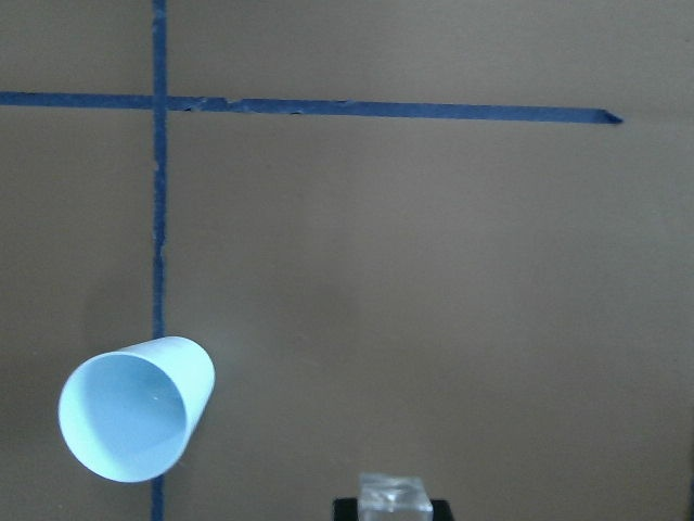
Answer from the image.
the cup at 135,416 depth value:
34.3cm
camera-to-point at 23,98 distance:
35.6cm
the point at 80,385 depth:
30.1cm
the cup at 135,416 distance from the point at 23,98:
23.9cm
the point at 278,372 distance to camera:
36.5cm
